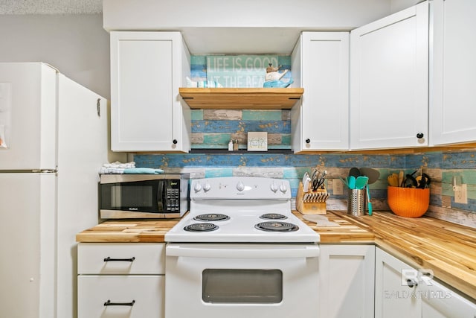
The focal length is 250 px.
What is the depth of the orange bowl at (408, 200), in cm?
172.9
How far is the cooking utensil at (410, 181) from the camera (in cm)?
182.7
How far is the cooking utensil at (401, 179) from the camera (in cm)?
187.3
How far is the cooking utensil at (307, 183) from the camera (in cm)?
184.3
